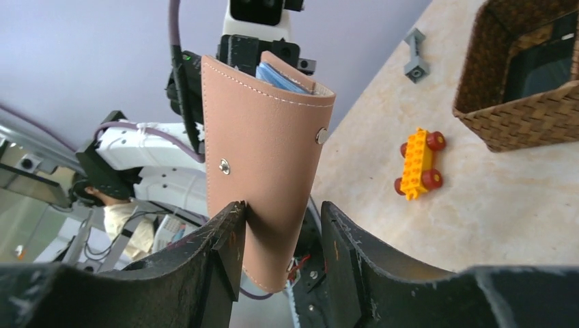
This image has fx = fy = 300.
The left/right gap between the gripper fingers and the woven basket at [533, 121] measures 24.0 cm right.
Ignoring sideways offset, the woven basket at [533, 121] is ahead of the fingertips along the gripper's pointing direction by 13.4 cm.
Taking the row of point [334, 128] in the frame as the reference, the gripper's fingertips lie below it.
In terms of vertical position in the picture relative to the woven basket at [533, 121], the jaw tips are further down.
